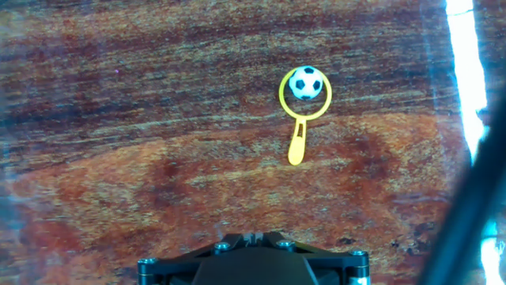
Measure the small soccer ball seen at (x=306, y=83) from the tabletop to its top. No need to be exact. ~3 centimetres
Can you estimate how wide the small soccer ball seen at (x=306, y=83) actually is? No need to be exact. ~3 centimetres
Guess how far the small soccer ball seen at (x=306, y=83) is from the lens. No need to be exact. ~37 centimetres
